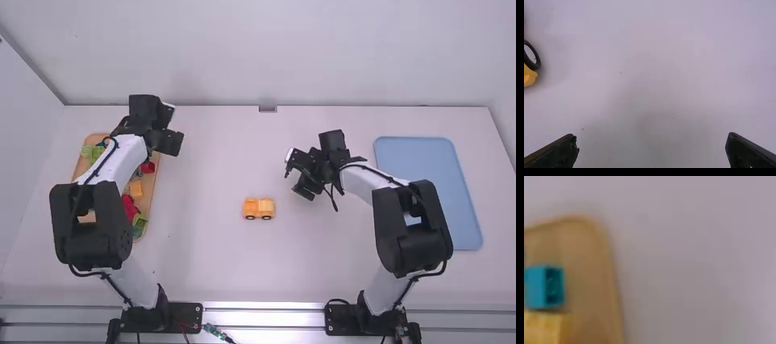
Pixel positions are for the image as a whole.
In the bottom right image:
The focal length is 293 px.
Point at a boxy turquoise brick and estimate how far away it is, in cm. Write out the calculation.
Pixel: (544, 288)
Endpoints: (543, 265), (543, 309)
Span in the image = 309 − 265 = 44 px
Real span ≈ 3.3 cm
Distance = focal length × real span / span in the image = 293 × 3.3 / 44 = 22.0 cm
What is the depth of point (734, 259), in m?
0.213
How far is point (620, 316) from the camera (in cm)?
23.0
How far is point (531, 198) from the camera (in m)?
0.270
